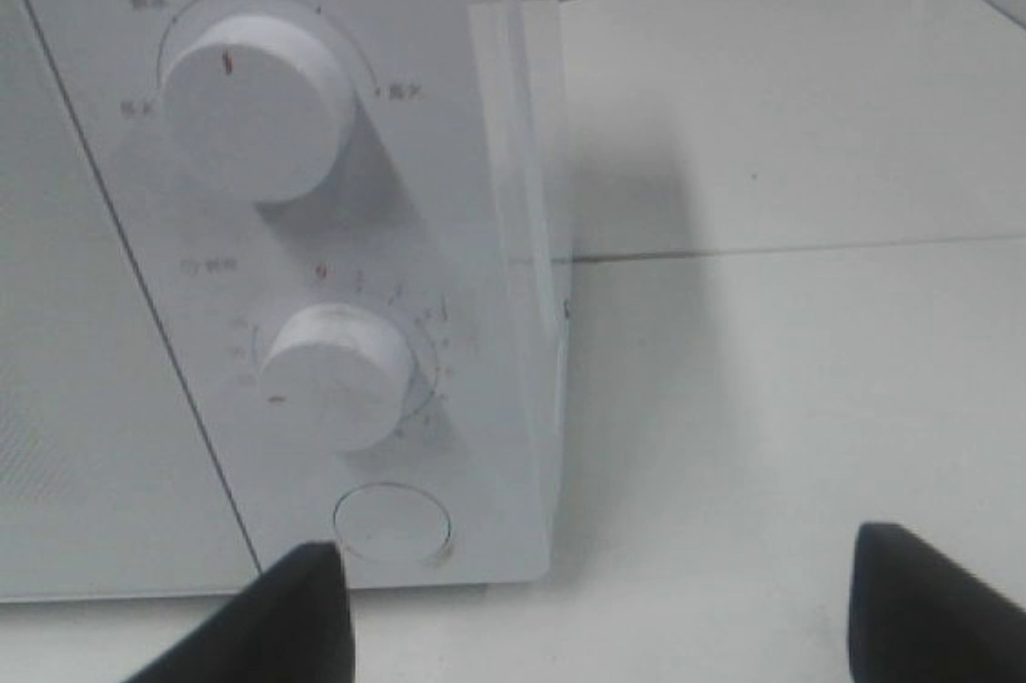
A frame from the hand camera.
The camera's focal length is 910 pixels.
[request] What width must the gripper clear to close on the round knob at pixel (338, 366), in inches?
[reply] roughly 1.4 in
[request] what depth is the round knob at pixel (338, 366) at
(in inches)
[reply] Depth: 8.9 in.
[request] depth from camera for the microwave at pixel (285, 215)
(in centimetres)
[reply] Depth: 22.1 cm.
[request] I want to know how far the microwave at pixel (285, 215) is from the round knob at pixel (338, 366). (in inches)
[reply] About 1.5 in.
